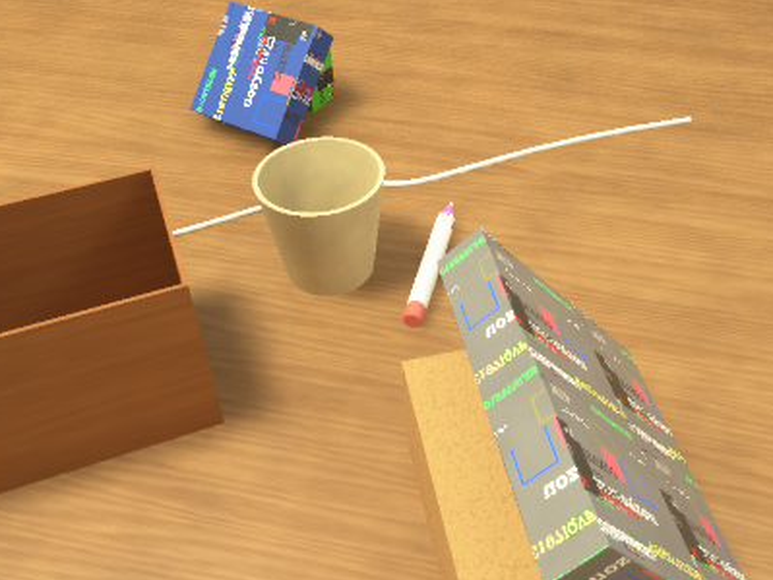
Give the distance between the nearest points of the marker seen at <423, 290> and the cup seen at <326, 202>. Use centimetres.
roughly 3 cm

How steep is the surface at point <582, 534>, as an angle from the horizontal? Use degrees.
roughly 38 deg

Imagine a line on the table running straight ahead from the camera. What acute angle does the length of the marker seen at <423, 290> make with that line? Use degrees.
roughly 18 deg

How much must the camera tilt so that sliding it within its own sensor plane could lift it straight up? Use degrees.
roughly 43 deg

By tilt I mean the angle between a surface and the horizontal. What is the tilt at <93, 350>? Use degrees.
roughly 90 deg

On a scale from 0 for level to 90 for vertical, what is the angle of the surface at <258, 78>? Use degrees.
roughly 45 deg

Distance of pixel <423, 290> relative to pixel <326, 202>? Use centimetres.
roughly 9 cm

